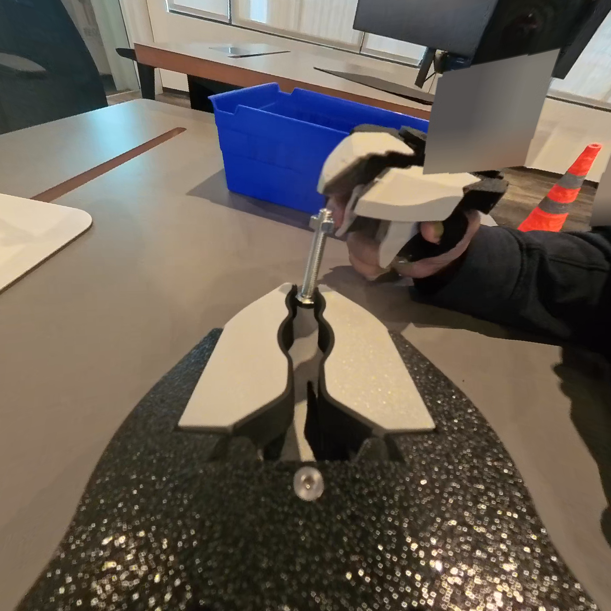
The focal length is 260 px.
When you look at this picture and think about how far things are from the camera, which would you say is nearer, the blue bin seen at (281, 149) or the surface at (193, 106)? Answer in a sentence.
The closer one is the blue bin seen at (281, 149).
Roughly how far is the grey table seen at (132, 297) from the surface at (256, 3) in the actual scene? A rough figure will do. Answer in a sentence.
My estimate is 420 cm.
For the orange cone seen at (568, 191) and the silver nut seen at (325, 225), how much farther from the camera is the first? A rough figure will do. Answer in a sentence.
I'd say 109 cm.
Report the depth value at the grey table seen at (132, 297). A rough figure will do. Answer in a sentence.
The camera is 21 cm from the grey table seen at (132, 297).
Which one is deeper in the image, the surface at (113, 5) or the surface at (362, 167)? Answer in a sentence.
The surface at (113, 5) is deeper.
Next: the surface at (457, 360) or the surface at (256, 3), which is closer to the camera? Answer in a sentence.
It looks like the surface at (457, 360) is nearer.
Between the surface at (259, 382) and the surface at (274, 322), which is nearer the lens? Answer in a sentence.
The surface at (259, 382) is closer to the camera.
